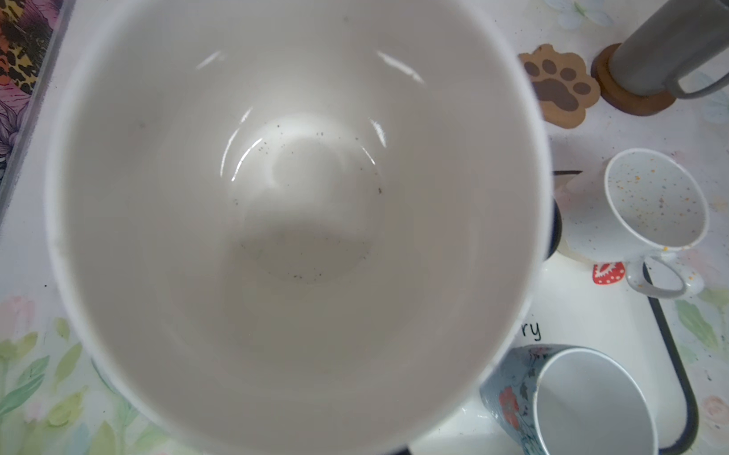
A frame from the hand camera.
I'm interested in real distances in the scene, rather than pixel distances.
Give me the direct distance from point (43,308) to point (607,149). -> 0.686 metres
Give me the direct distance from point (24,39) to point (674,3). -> 0.835 metres
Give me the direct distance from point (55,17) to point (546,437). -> 0.804 metres
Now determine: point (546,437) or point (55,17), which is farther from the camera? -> point (55,17)
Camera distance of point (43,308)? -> 0.284 metres
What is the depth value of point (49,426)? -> 0.263 metres
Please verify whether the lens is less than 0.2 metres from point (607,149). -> no
